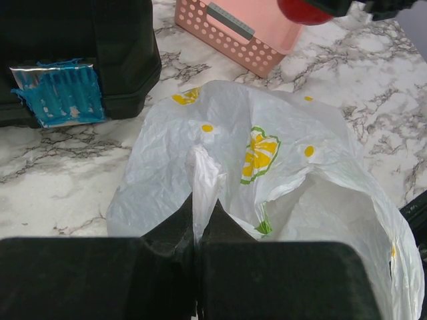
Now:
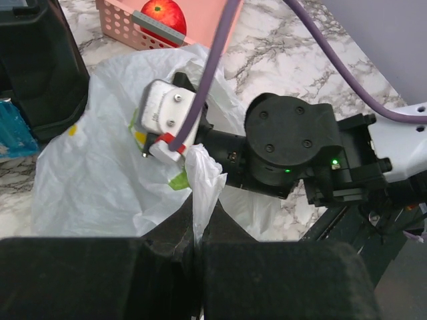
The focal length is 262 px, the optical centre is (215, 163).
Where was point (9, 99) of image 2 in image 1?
[92, 65]
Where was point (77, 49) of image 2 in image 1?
[153, 31]
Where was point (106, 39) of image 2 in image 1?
[175, 29]
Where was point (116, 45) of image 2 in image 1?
[184, 35]
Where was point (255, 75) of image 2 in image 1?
[313, 82]
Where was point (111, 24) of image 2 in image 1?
[184, 14]
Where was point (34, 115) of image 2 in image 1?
[108, 83]
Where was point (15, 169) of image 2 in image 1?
[77, 135]
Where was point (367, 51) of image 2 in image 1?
out of view
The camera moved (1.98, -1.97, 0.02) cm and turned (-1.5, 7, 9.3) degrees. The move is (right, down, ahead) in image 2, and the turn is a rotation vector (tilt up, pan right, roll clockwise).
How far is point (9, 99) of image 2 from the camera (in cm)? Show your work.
In image 1: (92, 65)
Lens distortion: small
Corrected for the turn = (92, 65) rotated by (1.5, -7, -9.3) degrees = (32, 75)
Disparity in y = 75 - 99 = -24 px
Pixels from centre = 75 - 163 = -88 px
Depth = (focal length · move down - pixels from centre · move ahead) / disparity = (262 · (-1.97) - (-88) · 0.02) / (-24) = (-516.14 - (-1.76)) / (-24) = -514.38 / (-24) = 21.4 cm
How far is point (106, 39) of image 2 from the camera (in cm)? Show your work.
In image 1: (175, 29)
Lens distortion: small
Corrected for the turn = (175, 29) rotated by (1.5, -7, -9.3) degrees = (118, 27)
Disparity in x = 118 - 106 = 12 px
Pixels from centre = 118 - 215 = -97 px
Depth = (focal length · move right - pixels from centre · move ahead) / disparity = (262 · 1.98 - (-97) · 0.02) / 12 = (518.76 - (-1.94)) / 12 = 520.7 / 12 = 43.4 cm
